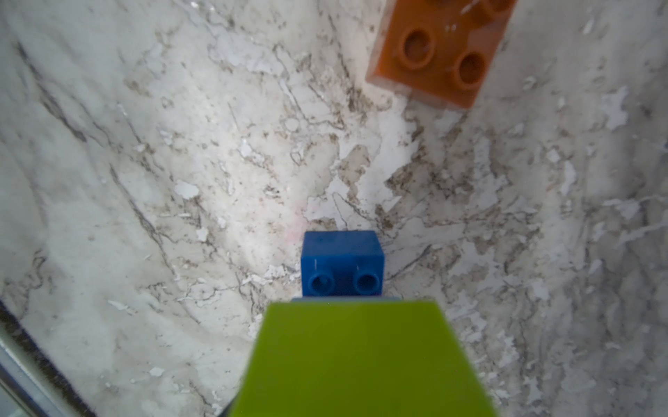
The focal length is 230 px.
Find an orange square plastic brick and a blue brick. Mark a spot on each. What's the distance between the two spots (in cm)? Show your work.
Orange square plastic brick: at (439, 38), depth ≈ 6.4 cm
Blue brick: at (342, 256), depth ≈ 8.9 cm
Offset in the image plane ≈ 6.6 cm
Depth offset = 8.9 - 6.4 = 2.5 cm
Distance = √(offset in the image plane² + depth offset²) = √(6.6² + 2.5²) = 7.1 cm
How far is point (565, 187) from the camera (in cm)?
10.3
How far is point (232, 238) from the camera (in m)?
0.102
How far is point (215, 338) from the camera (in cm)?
12.1
